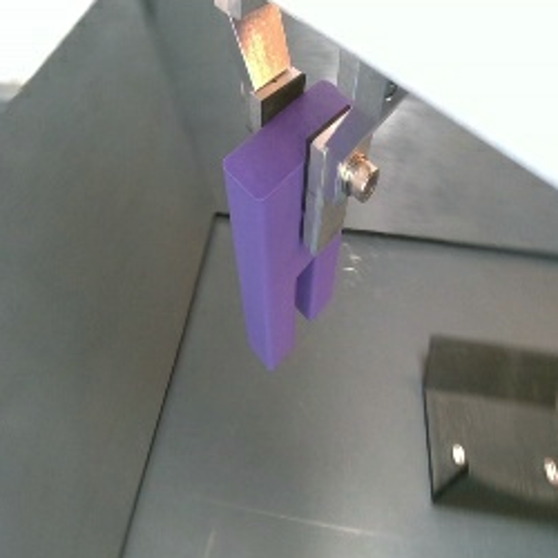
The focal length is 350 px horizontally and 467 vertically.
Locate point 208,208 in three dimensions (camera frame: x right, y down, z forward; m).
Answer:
(-0.089, -0.067, 0.441)

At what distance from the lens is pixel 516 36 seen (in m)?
0.057

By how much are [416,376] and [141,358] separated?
0.876 feet

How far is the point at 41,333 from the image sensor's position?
266 millimetres

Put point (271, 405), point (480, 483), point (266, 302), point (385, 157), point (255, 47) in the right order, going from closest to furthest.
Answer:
point (255, 47), point (266, 302), point (480, 483), point (271, 405), point (385, 157)

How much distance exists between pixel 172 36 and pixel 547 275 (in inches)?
19.61

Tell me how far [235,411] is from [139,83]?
11.72 inches

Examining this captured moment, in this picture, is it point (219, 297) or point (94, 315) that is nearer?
point (94, 315)

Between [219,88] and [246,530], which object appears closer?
[246,530]

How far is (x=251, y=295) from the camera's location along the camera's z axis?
0.556ft

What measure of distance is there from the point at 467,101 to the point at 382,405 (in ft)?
0.985

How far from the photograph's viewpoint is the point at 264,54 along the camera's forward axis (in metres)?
0.129

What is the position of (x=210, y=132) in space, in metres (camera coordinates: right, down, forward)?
(-0.086, -0.139, 0.439)

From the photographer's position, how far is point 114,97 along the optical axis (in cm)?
36.8

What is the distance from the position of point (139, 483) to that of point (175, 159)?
0.267 meters

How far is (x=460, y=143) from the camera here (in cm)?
40.2

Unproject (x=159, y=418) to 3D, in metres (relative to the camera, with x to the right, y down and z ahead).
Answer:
(-0.114, 0.100, 0.332)

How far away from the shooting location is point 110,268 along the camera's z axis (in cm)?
32.2

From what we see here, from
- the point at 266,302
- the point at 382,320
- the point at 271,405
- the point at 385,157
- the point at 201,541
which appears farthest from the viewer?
the point at 385,157

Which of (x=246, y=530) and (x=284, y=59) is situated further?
(x=246, y=530)

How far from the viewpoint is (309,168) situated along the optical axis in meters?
0.130

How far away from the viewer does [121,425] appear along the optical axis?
29.7 centimetres

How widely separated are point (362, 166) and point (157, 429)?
287mm
